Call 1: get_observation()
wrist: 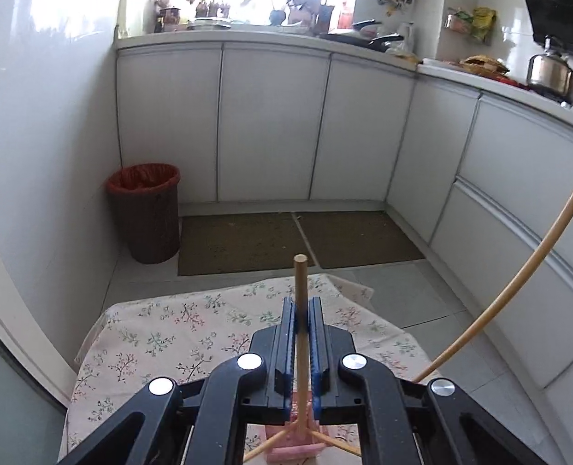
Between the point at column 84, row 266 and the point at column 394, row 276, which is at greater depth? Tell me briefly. It's the point at column 394, row 276.
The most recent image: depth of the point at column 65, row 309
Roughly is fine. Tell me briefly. Somewhere near 52 cm.
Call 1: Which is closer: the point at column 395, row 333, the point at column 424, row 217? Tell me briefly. The point at column 395, row 333, by the look of it.
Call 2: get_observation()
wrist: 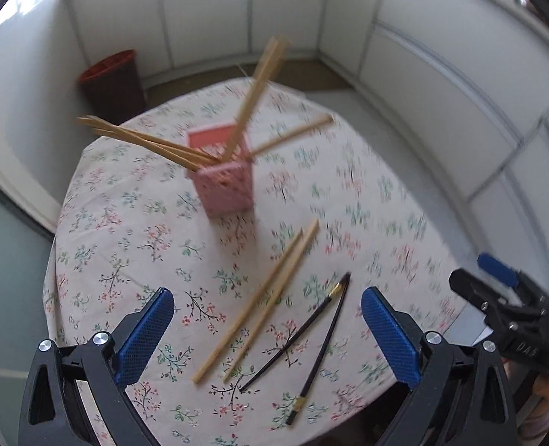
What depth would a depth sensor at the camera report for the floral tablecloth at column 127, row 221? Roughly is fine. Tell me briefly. It's roughly 30 cm from the lens.
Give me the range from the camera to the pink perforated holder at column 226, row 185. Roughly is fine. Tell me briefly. The depth is 26 cm.
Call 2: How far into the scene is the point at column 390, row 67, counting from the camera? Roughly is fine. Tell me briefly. I'd say 68 cm.
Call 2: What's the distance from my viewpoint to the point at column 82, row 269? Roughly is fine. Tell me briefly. 26 cm or so.
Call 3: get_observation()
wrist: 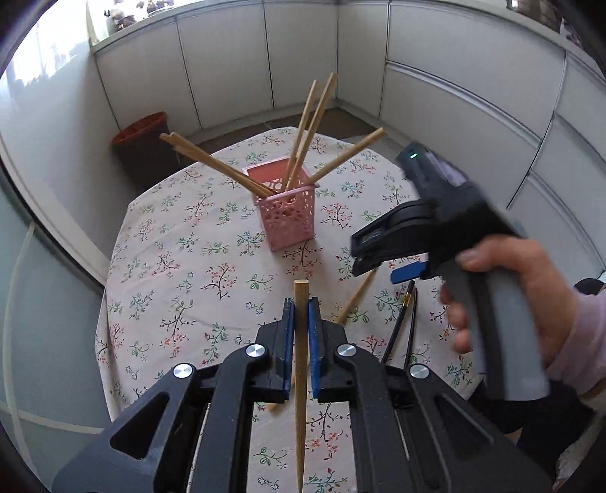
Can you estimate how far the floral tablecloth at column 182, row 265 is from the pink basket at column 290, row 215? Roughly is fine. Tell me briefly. About 18 cm apart.
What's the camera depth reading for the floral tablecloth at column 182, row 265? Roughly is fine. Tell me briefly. Estimated at 32 cm.
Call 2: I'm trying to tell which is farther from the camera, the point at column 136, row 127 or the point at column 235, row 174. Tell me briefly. It's the point at column 136, row 127.
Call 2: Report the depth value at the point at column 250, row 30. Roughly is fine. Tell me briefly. 84 cm or so.
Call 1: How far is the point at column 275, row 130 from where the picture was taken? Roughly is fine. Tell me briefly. Depth: 106 cm.
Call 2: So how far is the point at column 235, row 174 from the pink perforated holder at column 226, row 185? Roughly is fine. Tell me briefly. Roughly 2 cm.
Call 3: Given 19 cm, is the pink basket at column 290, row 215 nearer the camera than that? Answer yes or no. No
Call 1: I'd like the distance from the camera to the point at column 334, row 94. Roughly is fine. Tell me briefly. It's roughly 101 cm from the lens.
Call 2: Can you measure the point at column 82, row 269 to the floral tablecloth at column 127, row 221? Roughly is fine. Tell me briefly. Looks like 11 cm.
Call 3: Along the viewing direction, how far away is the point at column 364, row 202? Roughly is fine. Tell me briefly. Roughly 38 cm from the viewpoint.
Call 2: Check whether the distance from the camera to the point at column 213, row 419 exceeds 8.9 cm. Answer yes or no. Yes
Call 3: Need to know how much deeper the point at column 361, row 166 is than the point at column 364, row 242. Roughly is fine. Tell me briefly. The gap is 26 cm.
